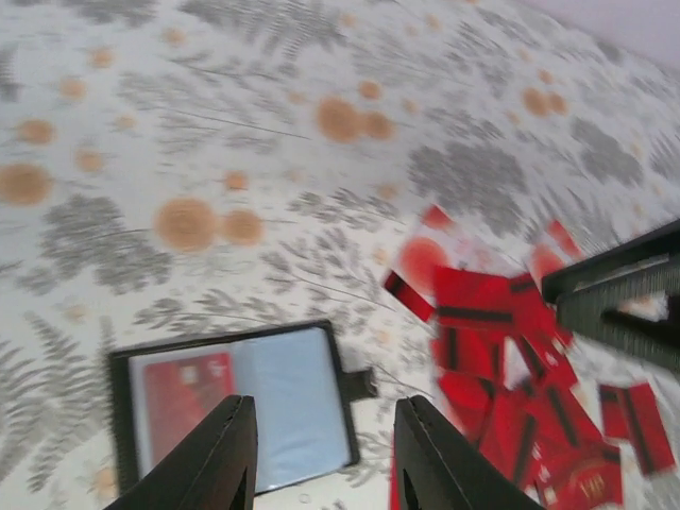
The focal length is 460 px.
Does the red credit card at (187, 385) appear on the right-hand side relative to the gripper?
no
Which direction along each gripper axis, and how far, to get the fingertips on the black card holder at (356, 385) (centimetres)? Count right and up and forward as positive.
(+2.3, -16.3, +19.9)
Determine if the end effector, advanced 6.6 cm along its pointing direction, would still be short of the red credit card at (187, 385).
yes
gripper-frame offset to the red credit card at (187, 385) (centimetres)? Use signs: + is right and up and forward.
(-8.8, -12.7, +15.6)
